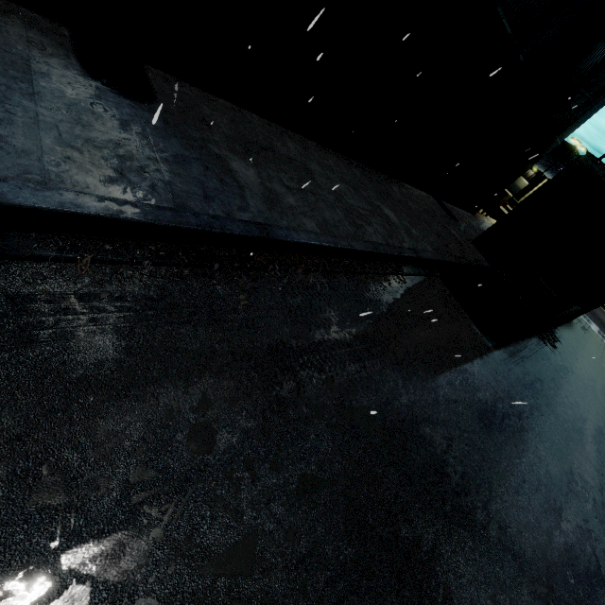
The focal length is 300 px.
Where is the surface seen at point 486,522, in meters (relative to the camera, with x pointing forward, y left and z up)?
(4.04, -2.45, -2.93)

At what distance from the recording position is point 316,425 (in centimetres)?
342

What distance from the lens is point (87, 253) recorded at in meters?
3.02

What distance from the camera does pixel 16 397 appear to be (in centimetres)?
215

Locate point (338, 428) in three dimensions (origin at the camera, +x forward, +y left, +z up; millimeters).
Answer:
(3580, -431, -1494)

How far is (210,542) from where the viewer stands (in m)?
2.28

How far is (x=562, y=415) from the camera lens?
25.9 feet

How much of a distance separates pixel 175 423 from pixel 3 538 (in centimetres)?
112

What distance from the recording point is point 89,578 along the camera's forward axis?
1853mm

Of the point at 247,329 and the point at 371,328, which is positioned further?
the point at 371,328

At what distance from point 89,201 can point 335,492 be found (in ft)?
12.8

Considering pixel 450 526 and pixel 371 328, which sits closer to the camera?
pixel 450 526

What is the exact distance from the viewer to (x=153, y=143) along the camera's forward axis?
439 cm

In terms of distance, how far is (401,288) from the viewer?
6887 mm

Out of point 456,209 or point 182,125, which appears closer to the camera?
point 182,125

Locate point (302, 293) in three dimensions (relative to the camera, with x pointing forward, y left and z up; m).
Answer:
(4.71, 0.01, 0.14)

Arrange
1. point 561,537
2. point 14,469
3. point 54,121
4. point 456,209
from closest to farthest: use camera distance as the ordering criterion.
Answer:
point 14,469 < point 54,121 < point 561,537 < point 456,209

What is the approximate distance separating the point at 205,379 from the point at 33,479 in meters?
1.36

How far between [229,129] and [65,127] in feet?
10.5

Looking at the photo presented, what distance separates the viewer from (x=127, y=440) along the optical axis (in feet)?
7.76

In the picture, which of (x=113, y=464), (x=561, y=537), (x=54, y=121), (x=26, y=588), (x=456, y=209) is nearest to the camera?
(x=26, y=588)

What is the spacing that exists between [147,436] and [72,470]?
50cm

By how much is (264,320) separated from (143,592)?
2615 mm
